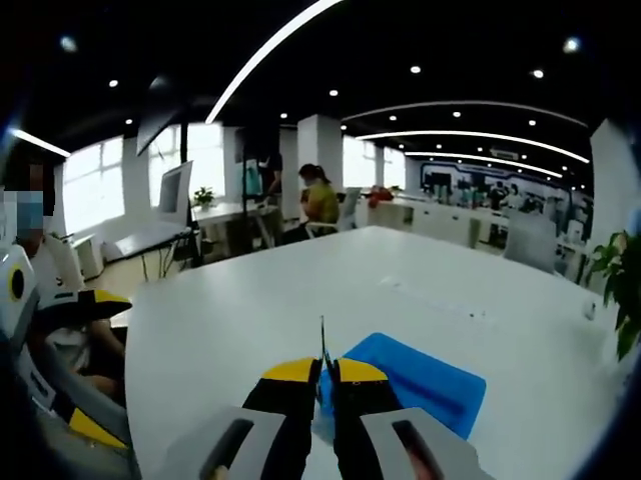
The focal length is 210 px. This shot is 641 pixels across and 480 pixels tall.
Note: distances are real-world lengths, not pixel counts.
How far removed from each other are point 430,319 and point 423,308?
40mm

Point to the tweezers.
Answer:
(325,353)

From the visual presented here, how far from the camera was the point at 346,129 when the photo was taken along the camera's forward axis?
4.711 m

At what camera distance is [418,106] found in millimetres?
2811

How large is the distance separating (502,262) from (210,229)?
3.145m

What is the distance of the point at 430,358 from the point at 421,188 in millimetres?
5831

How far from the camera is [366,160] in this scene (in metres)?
5.254

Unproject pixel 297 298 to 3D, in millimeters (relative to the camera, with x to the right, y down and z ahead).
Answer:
(-53, 92, 449)

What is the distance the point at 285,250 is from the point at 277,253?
43 millimetres

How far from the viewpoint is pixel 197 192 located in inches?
104.31

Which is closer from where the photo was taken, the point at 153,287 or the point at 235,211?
the point at 153,287

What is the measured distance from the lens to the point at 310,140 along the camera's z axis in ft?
12.626

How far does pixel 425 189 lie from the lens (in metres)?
4.966

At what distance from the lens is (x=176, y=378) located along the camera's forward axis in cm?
21.6

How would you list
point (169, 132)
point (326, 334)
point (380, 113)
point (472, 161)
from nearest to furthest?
1. point (326, 334)
2. point (169, 132)
3. point (380, 113)
4. point (472, 161)

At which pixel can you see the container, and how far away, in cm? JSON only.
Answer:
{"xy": [417, 380], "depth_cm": 21.8}

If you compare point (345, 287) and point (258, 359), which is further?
point (345, 287)

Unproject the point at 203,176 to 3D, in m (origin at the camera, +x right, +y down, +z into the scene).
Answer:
(-2.407, -1.616, 3.605)

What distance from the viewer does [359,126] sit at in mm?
4505
